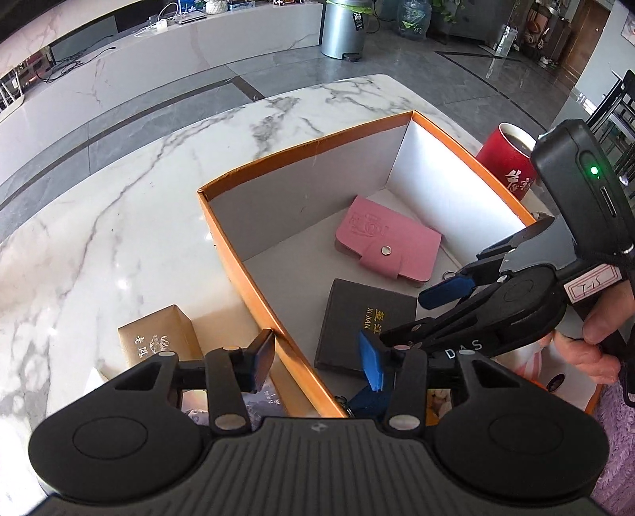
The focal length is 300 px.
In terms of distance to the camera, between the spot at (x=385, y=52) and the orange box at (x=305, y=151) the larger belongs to the spot at (x=385, y=52).
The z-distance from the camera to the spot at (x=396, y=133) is 0.262 m.
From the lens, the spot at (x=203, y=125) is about 0.383 m away.
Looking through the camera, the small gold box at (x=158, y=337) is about 0.197 m away.
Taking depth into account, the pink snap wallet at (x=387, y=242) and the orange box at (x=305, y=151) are 0.123 m apart.
